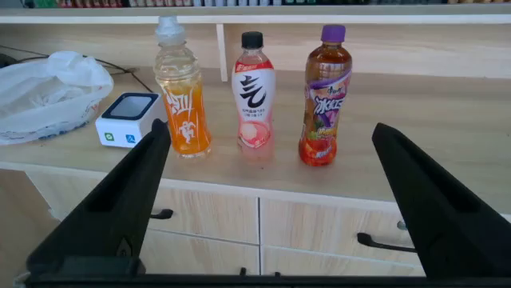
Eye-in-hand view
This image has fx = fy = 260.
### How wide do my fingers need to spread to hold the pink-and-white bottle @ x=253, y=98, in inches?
Approximately 2.2 inches

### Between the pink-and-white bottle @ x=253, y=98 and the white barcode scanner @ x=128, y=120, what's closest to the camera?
The pink-and-white bottle

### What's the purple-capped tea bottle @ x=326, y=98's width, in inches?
Approximately 2.0 inches

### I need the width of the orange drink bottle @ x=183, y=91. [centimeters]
Approximately 5.7 centimeters

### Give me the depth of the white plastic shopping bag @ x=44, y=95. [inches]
Approximately 26.2 inches

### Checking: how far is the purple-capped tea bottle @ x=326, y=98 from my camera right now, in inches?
Approximately 13.0 inches

